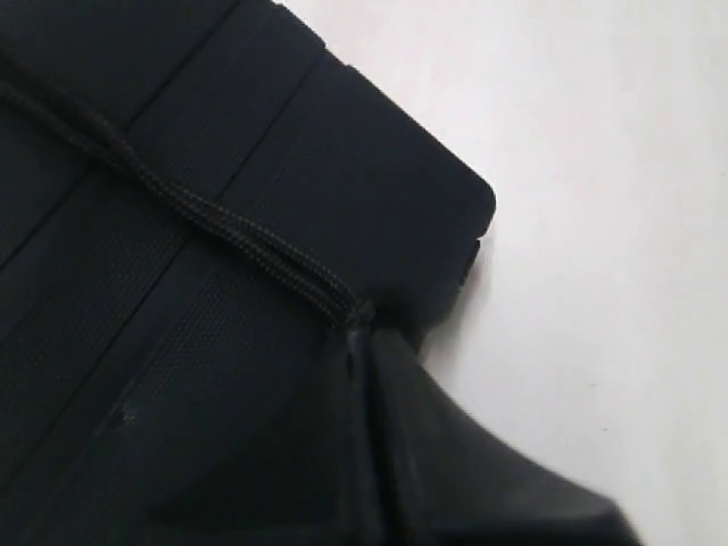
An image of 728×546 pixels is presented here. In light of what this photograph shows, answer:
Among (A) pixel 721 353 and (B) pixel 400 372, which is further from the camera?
(A) pixel 721 353

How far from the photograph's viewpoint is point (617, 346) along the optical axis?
268mm

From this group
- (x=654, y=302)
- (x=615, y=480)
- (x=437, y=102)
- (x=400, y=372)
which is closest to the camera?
(x=400, y=372)

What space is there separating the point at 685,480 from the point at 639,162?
0.570 feet

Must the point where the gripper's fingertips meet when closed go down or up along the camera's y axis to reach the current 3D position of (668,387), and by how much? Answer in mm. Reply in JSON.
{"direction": "down", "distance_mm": 31}

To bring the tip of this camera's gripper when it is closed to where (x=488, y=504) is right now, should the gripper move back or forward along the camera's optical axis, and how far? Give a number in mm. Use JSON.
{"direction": "back", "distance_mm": 64}

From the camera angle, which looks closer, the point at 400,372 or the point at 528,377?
the point at 400,372

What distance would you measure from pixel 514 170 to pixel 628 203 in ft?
0.21

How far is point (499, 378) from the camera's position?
0.27 m

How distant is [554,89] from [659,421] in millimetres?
215

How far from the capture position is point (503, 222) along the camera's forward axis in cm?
31.4

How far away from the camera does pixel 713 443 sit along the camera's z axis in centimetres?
24.0

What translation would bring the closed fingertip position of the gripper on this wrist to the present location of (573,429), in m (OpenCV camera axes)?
(0.092, 0.049, 0.131)

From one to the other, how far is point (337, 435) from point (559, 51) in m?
0.38

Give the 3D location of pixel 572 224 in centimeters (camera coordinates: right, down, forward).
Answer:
(11.5, -1.3, 30.8)

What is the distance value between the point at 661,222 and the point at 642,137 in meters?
0.06

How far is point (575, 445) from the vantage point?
24.7 centimetres

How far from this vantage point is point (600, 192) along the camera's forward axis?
31.7 centimetres

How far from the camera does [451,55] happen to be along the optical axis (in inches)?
15.65

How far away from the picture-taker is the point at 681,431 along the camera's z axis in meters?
0.24

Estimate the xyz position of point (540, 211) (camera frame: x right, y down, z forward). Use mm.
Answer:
(101, -21, 315)

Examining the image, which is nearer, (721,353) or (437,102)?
(721,353)

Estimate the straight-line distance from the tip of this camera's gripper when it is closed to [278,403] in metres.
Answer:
0.09

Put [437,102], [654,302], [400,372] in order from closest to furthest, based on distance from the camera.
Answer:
[400,372], [654,302], [437,102]

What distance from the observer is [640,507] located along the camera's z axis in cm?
23.1

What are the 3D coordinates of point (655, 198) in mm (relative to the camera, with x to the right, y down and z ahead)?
(161, -27, 310)
